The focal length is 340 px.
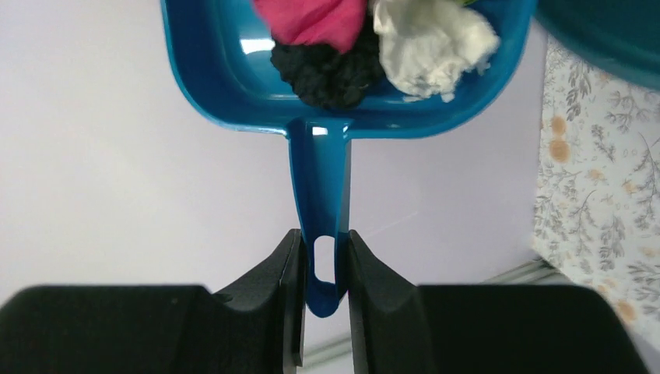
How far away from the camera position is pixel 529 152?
561 millimetres

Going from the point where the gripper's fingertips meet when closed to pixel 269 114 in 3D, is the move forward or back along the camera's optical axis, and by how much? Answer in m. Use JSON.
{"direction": "back", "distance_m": 0.023}

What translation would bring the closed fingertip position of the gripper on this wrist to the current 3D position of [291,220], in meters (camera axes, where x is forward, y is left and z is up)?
(0.371, 0.060, -0.027)

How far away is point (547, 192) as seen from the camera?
22.65 inches

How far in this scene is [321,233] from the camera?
0.127 m

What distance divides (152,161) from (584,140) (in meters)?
0.596

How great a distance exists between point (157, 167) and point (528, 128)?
566 mm

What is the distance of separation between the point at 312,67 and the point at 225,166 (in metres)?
0.367

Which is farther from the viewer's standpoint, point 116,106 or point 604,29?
point 116,106

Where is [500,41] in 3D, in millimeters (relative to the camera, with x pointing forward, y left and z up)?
(103, -52, 46)

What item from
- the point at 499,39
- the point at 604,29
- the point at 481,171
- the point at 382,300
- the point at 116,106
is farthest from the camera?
the point at 481,171

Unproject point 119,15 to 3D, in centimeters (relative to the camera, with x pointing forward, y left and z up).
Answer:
(36.4, 23.3, 19.2)

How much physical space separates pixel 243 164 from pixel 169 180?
0.332 ft

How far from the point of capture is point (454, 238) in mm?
606

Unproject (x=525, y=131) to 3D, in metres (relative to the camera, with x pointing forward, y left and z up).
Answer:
(0.541, -0.316, 0.097)

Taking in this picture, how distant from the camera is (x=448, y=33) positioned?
0.112 m

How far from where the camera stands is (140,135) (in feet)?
1.383

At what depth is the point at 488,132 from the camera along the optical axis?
1.717 ft

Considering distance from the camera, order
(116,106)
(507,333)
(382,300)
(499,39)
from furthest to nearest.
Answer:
1. (116,106)
2. (499,39)
3. (382,300)
4. (507,333)

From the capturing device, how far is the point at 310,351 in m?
0.625

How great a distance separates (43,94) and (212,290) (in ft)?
1.136

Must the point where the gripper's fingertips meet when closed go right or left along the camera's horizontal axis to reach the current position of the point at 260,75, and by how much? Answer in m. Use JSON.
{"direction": "left", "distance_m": 0.027}

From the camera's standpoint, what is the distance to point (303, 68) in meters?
0.124

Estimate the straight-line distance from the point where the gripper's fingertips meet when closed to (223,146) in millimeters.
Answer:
342

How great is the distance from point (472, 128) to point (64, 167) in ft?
1.859

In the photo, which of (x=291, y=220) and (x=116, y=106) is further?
(x=291, y=220)

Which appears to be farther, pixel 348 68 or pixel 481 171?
pixel 481 171
